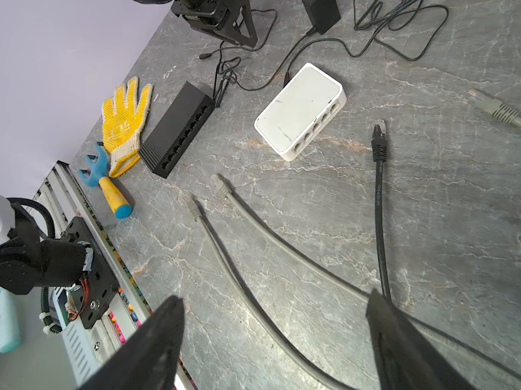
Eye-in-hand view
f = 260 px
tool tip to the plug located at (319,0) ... 0.338 m
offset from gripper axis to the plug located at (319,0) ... 0.059 m right, 0.109 m up
